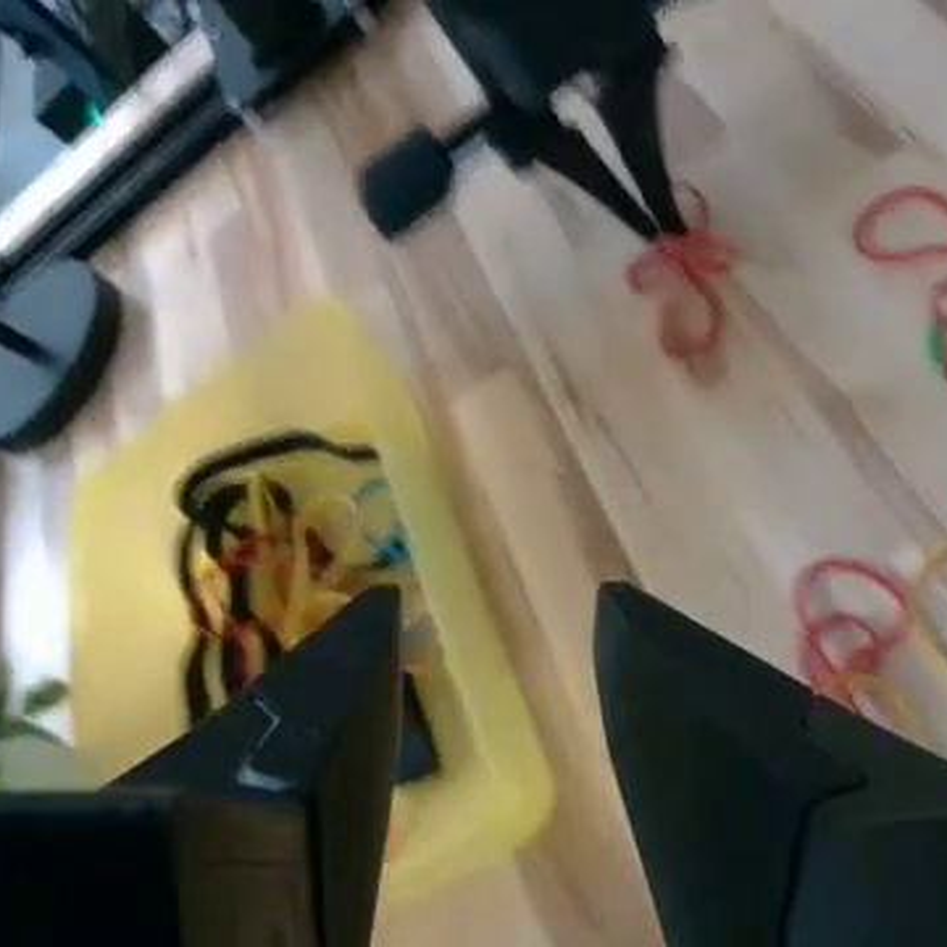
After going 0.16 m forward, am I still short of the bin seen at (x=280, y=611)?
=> Yep
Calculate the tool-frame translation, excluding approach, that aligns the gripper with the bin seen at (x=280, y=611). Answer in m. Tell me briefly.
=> Shift 0.083 m left and 0.133 m down.
